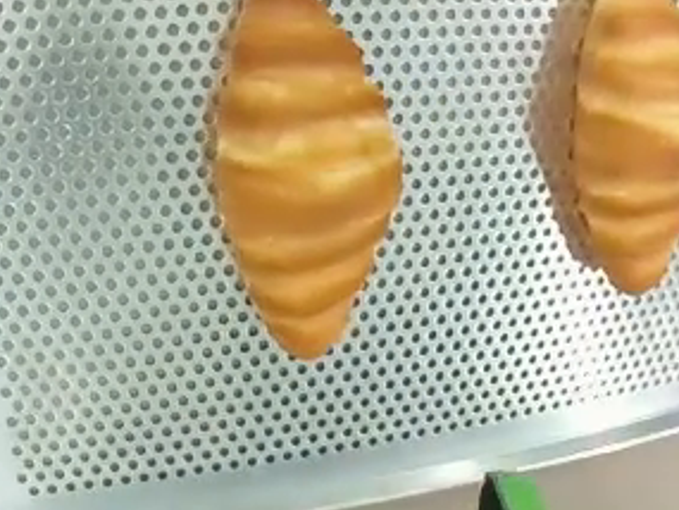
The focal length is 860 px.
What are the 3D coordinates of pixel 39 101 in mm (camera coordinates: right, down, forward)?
(-112, -58, 306)

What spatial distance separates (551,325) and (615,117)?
0.360 feet

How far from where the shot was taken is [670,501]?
476 millimetres

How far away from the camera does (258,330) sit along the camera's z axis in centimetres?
35.9

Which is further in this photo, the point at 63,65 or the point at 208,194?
the point at 208,194

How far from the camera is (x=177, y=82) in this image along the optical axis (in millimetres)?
317

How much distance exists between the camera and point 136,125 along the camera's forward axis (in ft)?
1.04

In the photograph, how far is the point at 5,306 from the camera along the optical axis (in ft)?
1.06

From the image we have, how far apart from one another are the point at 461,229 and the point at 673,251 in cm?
10.1

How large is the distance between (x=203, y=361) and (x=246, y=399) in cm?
2.7

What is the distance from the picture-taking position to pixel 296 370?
37.0 cm

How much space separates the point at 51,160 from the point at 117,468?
138 mm

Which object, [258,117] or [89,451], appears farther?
[89,451]

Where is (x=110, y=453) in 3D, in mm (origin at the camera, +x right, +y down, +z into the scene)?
(-97, 86, 355)

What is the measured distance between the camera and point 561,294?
0.40 m

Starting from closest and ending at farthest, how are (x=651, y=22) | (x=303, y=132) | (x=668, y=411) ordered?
(x=303, y=132), (x=651, y=22), (x=668, y=411)

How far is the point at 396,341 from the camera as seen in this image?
383 mm

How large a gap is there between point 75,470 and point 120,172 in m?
0.14

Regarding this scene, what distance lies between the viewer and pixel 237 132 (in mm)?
298

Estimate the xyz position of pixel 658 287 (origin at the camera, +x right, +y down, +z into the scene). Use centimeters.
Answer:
(16.3, 1.6, 41.9)

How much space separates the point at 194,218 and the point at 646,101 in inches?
7.44

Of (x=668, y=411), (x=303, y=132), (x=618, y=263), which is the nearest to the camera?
(x=303, y=132)

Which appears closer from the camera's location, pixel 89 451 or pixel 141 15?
pixel 141 15
